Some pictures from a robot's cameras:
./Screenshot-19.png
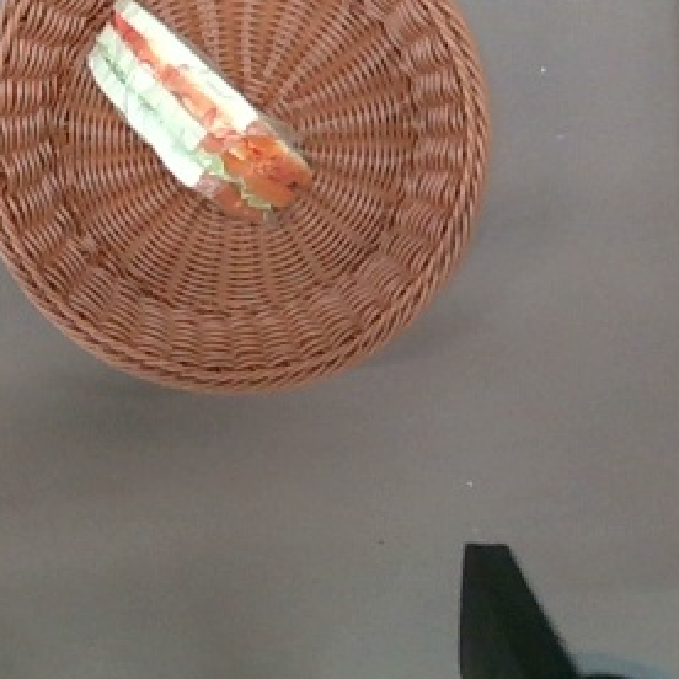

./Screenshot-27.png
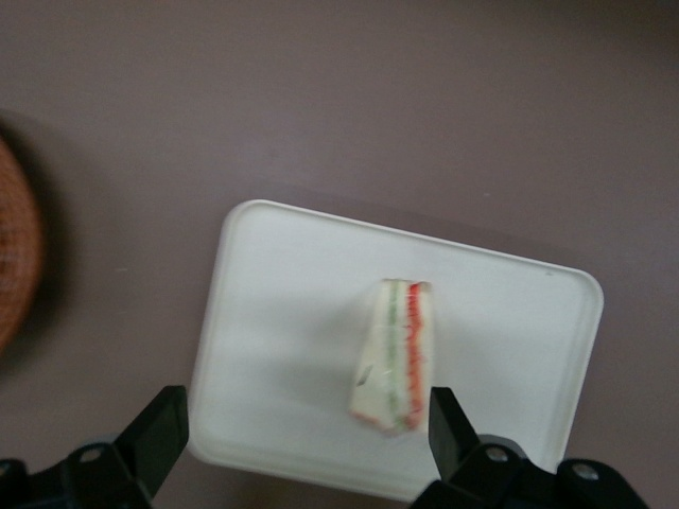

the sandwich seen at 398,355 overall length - 6.0 inches
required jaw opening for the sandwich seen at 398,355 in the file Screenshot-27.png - 2.8 inches
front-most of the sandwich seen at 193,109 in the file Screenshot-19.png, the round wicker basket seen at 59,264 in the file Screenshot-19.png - the sandwich
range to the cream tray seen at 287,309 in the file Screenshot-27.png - 16.0 inches
